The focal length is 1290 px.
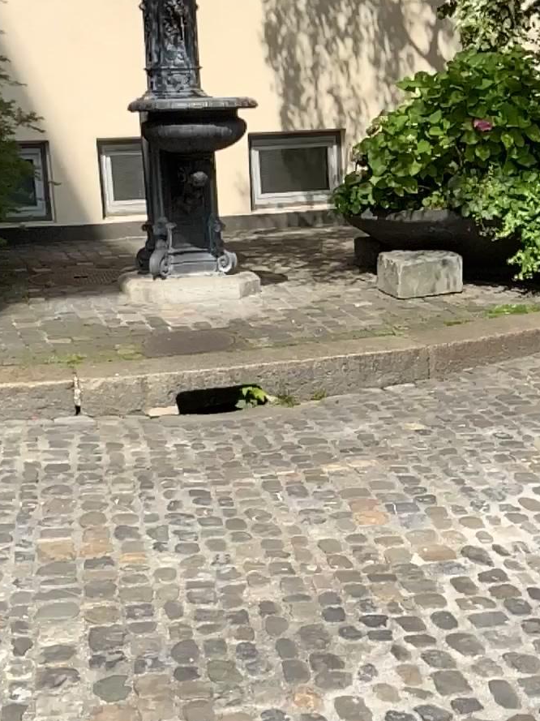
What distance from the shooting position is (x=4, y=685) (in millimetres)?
2836

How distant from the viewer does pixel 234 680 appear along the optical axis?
9.32 ft

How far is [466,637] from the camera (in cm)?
301

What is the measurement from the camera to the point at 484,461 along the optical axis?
178 inches
